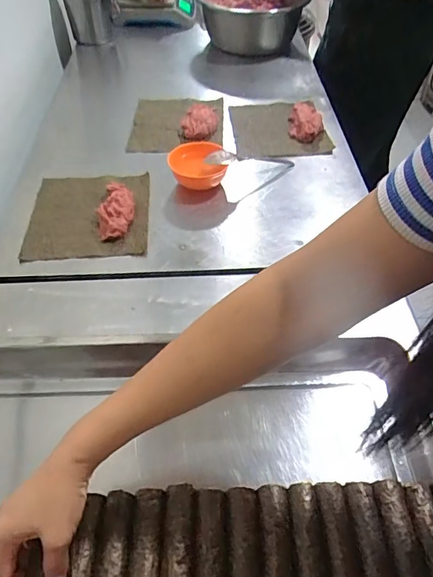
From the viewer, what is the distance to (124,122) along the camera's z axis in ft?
3.870

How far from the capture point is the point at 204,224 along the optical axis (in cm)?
73.4

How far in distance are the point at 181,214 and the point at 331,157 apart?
0.309 metres

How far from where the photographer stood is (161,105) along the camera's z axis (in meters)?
0.968

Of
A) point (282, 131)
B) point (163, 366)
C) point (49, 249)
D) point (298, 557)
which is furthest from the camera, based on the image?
point (282, 131)

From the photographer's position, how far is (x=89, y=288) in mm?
655

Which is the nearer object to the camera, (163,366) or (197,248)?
(163,366)

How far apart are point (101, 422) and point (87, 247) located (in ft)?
1.267

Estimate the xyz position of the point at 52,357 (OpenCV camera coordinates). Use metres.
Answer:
(-0.199, 0.083, 0.564)

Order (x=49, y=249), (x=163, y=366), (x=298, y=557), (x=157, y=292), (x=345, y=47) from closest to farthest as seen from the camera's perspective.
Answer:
(x=163, y=366), (x=298, y=557), (x=157, y=292), (x=49, y=249), (x=345, y=47)

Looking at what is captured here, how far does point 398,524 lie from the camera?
1.364 feet

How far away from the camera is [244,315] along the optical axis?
1.115 feet

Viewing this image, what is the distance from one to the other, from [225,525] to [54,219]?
0.543 m

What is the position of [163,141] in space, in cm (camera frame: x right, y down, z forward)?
(-10.4, -29.1, 90.7)

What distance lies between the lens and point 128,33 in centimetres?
125.5

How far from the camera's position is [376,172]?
140.4cm

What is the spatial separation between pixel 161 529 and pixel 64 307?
1.107ft

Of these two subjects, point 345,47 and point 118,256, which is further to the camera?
point 345,47

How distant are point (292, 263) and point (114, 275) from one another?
0.385 meters

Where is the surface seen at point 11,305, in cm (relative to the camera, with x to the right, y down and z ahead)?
(-28.4, 2.4, 64.4)

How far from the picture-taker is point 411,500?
432 millimetres

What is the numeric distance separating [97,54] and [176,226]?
700 mm
